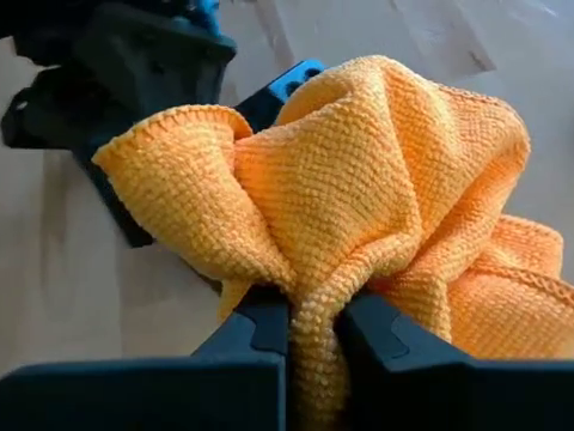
the orange microfiber cloth at pixel <372, 180> depth value: 0.084 metres
point <506, 54> depth estimate: 0.274 metres
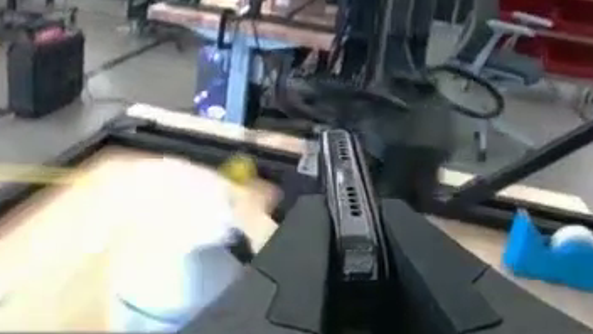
the phone at pixel <344, 208> depth value: 0.099 metres
point <17, 80> depth estimate: 2.893 metres
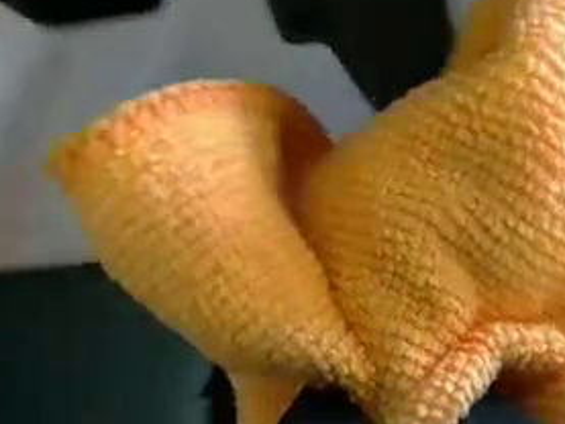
the phone at pixel <19, 394> depth value: 0.131 metres
the microfiber cloth at pixel <547, 251> depth estimate: 0.079 metres
